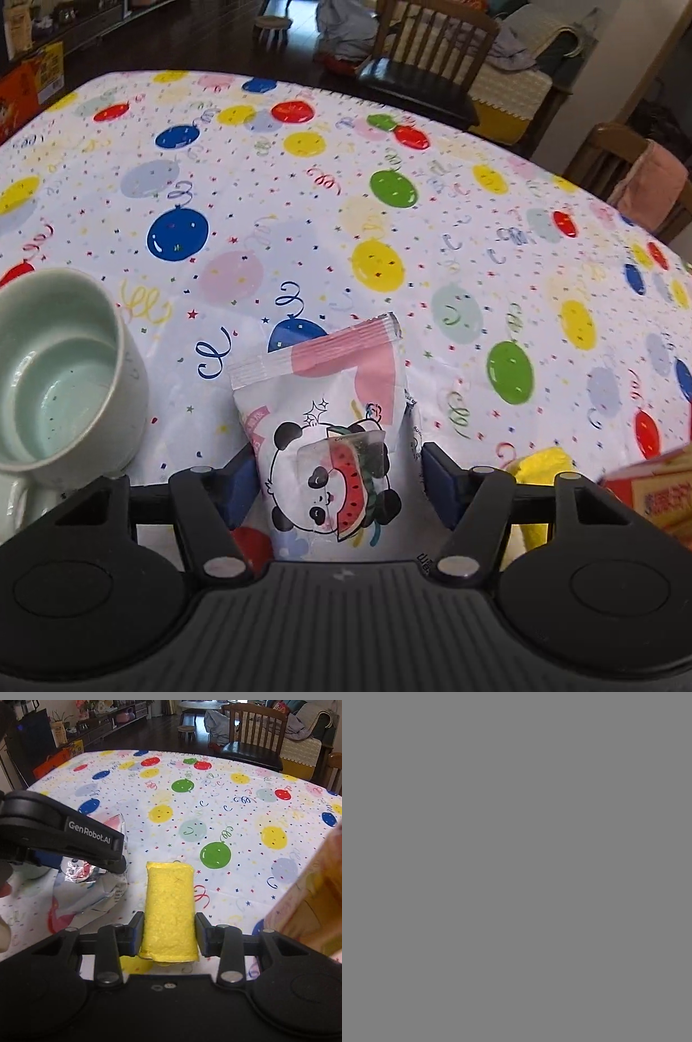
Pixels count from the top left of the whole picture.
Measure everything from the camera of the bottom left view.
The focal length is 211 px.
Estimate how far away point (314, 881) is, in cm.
10.4
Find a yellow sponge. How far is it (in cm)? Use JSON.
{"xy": [170, 909], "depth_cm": 13.7}
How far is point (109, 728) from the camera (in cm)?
262.5
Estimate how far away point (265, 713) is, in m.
1.136
